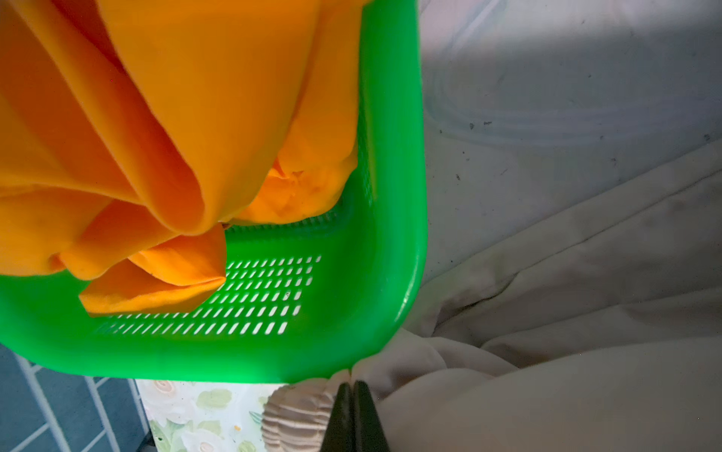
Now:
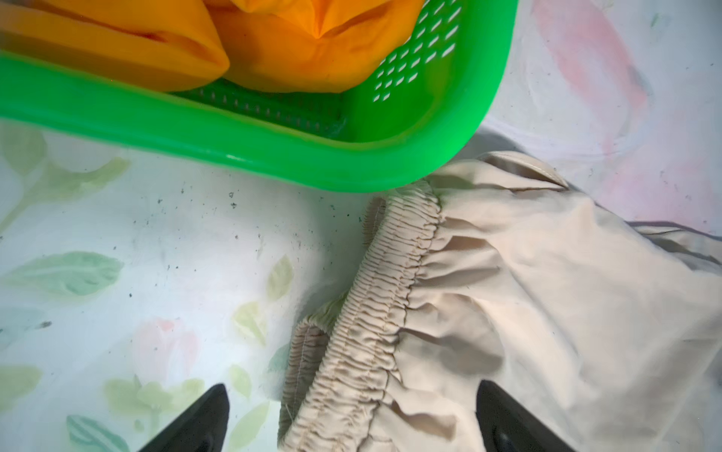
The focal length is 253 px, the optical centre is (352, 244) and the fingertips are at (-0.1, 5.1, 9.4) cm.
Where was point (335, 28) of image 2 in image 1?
[296, 171]
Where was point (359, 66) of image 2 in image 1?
[323, 201]
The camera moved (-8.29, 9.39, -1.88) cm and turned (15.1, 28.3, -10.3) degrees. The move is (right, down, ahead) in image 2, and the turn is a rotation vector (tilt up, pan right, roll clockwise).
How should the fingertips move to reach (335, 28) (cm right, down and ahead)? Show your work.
In image 1: (296, 171)
Lens distortion: small
With the camera's turn undone = (296, 171) rotated by (-15.1, -28.3, 10.3) degrees = (155, 207)
Parallax in x = 155 - 335 = -180 px
Pixels from centre = 155 - 352 = -197 px
Depth = (focal length · move right - pixels from centre · move ahead) / parallax = (253 · (-8.29) - (-197) · (-1.88)) / (-180) = (-2097.37 - 370.36) / (-180) = -2467.73 / (-180) = 13.7 cm
Right of the camera ≈ -0.9 cm
Down from the camera ≈ -10.9 cm
Offset = (right, down, depth) - fingertips = (-0.9, -10.9, 13.7) - (-0.1, 5.1, 9.4) = (-0.8, -16.0, 4.3) cm
Between the fingers? no
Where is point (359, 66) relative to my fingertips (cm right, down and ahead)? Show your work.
In image 1: (323, 201)
Lens distortion: small
With the camera's turn undone = (323, 201) rotated by (-15.1, -28.3, 10.3) degrees = (182, 249)
Parallax in y = 249 - 66 = 183 px
Pixels from centre = 249 - 244 = 5 px
Depth = (focal length · move down - pixels from centre · move ahead) / parallax = (253 · 9.39 - 5 · (-1.88)) / 183 = (2375.67 - (-9.4)) / 183 = 2385.07 / 183 = 13.0 cm
Right of the camera ≈ 0.4 cm
Down from the camera ≈ -8.5 cm
Offset = (right, down, depth) - fingertips = (0.4, -8.5, 13.0) - (-0.1, 5.1, 9.4) = (0.5, -13.6, 3.6) cm
Between the fingers? no
